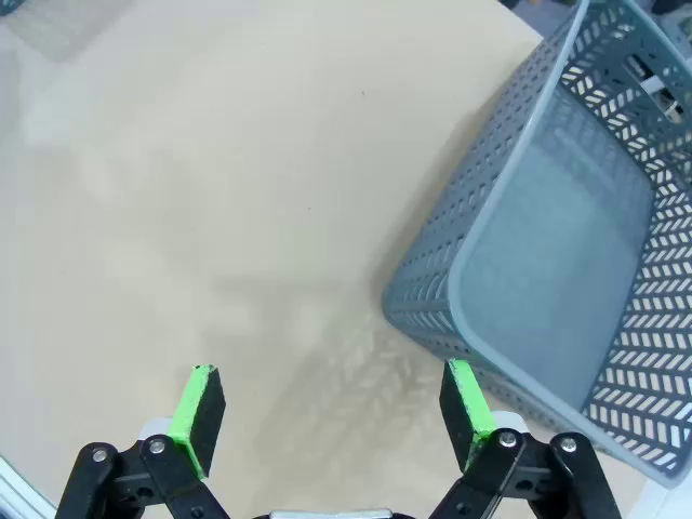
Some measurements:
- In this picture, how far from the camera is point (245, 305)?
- Close to 9.4 inches.
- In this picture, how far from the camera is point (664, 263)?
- Close to 10.6 inches.
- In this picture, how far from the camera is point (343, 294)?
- Close to 9.9 inches.
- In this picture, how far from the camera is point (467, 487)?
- Close to 3.0 inches.
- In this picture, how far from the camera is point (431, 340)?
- Close to 8.3 inches.
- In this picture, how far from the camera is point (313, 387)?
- Close to 9.5 inches.
